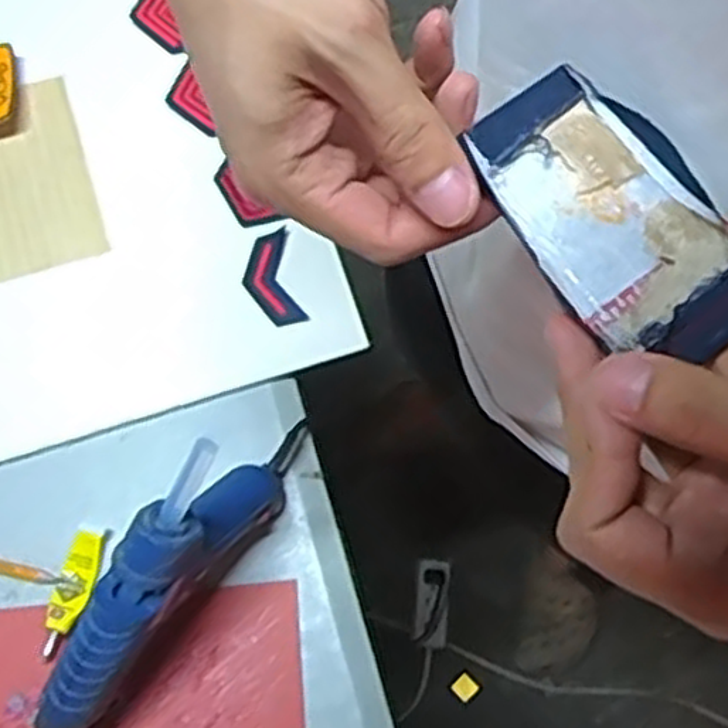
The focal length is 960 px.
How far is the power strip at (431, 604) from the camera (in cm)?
124.9
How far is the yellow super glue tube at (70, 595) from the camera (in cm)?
55.9
